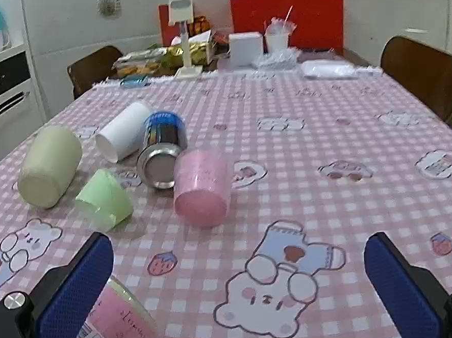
Question: Hauling the pink cup at x=203, y=175 over to the white paper cup at x=118, y=138, which side of the pink cup at x=203, y=175 is the trailing side, right or left? Return JSON.
Answer: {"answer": "right"}

Question: Which way do you tap the pink cup at x=203, y=175, left or right in this view, to close the gap between it and the white paper cup at x=118, y=138? Return JSON.
Answer: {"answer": "left"}

